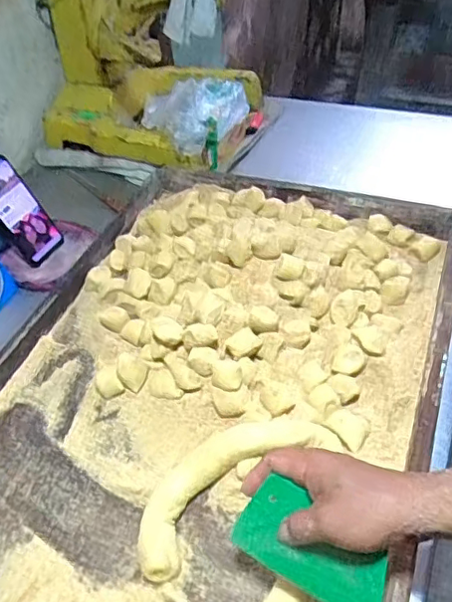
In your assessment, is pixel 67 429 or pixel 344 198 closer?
pixel 67 429

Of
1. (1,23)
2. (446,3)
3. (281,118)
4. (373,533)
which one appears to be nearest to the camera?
(373,533)

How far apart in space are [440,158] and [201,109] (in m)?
0.541

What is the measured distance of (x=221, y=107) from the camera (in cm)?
103.4

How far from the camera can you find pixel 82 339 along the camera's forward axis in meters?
0.774

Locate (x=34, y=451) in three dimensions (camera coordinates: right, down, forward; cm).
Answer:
(-22.2, 17.4, 65.9)

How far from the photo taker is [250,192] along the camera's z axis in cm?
90.0

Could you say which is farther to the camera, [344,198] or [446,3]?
[446,3]

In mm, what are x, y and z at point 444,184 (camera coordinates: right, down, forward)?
(479, -256, 1266)

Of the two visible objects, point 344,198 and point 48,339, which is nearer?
point 48,339

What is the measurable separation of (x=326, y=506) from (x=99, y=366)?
398 mm

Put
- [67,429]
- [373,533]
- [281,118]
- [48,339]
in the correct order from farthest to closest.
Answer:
1. [281,118]
2. [48,339]
3. [67,429]
4. [373,533]

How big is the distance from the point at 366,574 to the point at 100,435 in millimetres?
341

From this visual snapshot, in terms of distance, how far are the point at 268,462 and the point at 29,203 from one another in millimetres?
618

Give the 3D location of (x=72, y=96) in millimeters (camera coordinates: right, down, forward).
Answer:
(-316, -421, 1170)

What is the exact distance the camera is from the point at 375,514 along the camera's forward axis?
41.6cm

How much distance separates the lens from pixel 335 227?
2.908 ft

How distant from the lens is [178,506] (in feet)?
1.880

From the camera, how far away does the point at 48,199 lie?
1126 millimetres

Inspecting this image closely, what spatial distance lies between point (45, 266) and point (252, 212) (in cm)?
34.2

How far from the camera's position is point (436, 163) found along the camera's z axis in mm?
1237

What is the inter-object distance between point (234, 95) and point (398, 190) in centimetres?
45.6

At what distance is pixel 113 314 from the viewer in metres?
0.788
